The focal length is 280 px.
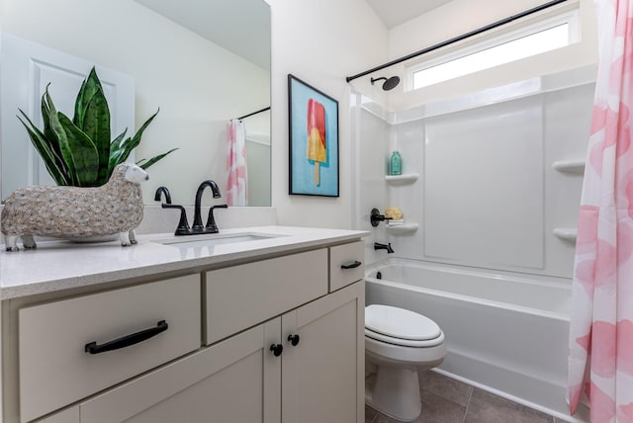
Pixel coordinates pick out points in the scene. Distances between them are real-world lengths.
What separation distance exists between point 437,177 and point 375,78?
0.98m

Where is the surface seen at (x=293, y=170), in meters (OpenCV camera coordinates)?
(-0.13, -0.23, 1.54)

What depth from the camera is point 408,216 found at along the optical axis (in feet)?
8.08

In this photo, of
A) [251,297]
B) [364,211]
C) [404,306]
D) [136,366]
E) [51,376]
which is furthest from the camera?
[364,211]

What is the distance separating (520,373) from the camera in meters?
1.41

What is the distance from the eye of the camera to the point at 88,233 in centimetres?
66

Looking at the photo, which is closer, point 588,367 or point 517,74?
point 588,367

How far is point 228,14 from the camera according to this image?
1.24m

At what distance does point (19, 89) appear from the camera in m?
0.75

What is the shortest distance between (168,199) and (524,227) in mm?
2224

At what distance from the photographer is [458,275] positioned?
2166 mm

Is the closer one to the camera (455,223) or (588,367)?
(588,367)

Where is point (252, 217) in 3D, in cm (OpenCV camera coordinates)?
(-31, 3, 134)

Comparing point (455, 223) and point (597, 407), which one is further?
point (455, 223)

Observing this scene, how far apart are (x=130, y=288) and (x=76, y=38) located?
87 centimetres

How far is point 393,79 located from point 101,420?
2246mm

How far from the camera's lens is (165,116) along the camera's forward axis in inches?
40.8

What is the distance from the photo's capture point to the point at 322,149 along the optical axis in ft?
5.69

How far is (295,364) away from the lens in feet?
2.59

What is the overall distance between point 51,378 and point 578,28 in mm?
2940

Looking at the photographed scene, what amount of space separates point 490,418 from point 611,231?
0.99m

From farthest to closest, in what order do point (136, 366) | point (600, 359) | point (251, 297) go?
1. point (600, 359)
2. point (251, 297)
3. point (136, 366)

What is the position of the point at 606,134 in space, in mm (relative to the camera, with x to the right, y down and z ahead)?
(1232, -325, 1175)
